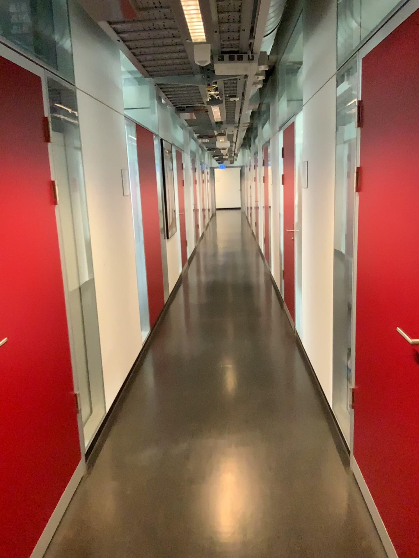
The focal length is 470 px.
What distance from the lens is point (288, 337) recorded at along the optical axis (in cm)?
468

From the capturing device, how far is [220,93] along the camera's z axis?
4.36 metres

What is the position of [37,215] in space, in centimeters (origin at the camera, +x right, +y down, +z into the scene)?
(-77, -26, 209)

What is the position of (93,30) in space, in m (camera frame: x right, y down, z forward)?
(-0.75, -1.59, 3.07)

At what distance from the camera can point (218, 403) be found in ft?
11.1

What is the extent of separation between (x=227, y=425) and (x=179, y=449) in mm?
403

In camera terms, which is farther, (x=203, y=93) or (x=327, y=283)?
(x=203, y=93)

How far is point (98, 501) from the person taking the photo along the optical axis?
7.85ft

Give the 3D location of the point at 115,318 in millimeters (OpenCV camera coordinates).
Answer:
(-703, 344, 3533)

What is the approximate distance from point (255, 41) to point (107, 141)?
4.39ft

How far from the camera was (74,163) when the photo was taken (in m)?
2.71

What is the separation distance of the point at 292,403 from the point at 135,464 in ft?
4.03

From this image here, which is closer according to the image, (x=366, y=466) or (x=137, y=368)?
(x=366, y=466)

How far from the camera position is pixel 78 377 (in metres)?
2.71

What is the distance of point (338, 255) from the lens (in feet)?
9.25

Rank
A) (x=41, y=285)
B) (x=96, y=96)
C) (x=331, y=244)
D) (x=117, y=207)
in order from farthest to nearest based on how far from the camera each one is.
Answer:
(x=117, y=207), (x=96, y=96), (x=331, y=244), (x=41, y=285)

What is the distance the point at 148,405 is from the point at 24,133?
6.96ft

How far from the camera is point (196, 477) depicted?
2.55 m

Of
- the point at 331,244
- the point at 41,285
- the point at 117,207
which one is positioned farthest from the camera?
the point at 117,207

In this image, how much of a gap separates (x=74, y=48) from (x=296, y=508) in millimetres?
2771

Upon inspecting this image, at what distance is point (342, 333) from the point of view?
263 centimetres

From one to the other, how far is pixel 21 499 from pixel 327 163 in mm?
2527

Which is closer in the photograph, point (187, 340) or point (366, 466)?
point (366, 466)
